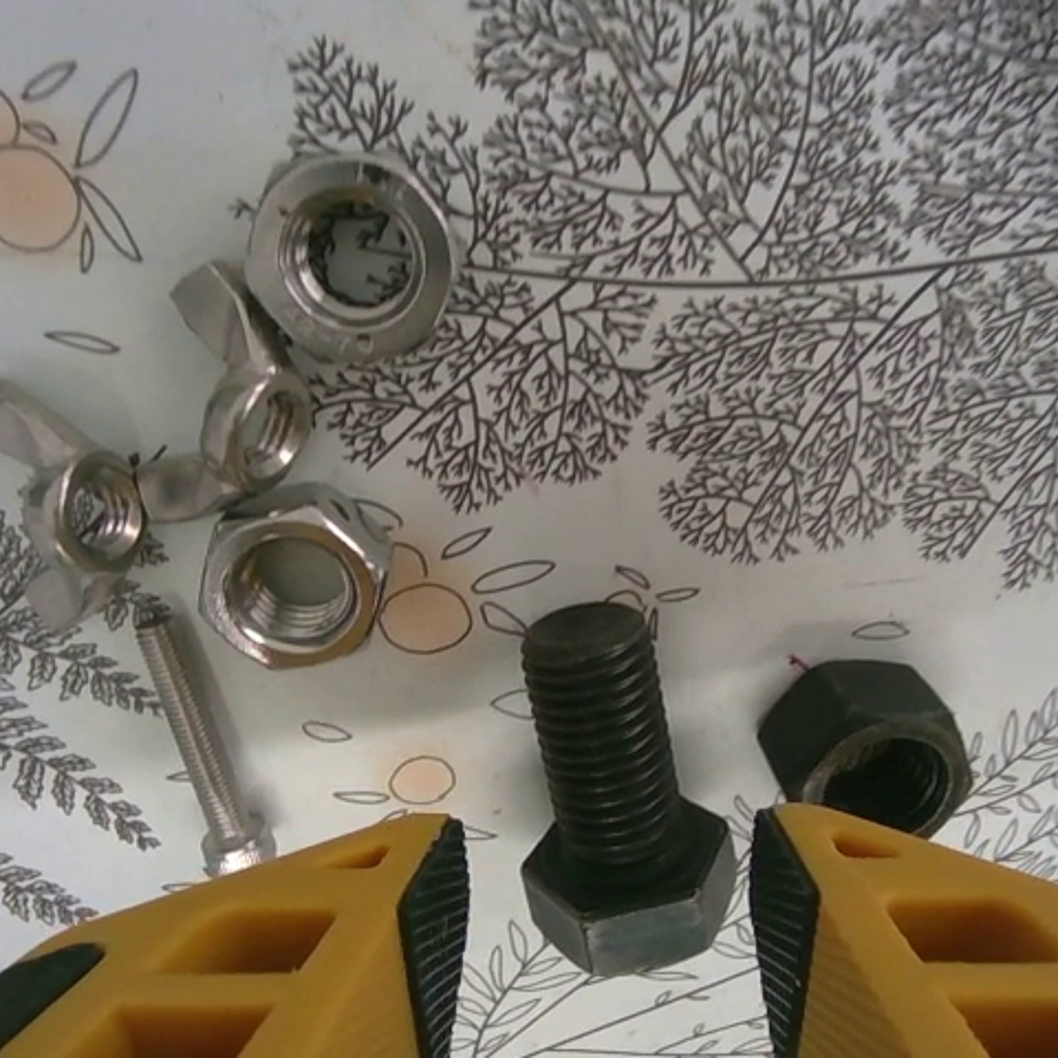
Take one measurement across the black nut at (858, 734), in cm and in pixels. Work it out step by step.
Real size ~ 2.6 cm
Edge pixels: (769, 710), (969, 766)
Apparent size = sqrt((969 - 769)**2 + (766 - 710)**2) = 208 px
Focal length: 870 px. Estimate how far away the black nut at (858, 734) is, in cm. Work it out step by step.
Distance from the camera = focal length * real size / apparent size = 870 * 2.6 / 208 = 10.9 cm
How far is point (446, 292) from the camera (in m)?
0.08
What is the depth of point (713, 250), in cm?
9.4
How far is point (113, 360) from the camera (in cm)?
9.1
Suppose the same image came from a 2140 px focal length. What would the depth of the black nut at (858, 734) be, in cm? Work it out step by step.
Distance from the camera = focal length * real size / apparent size = 2140 * 2.6 / 208 = 26.8 cm
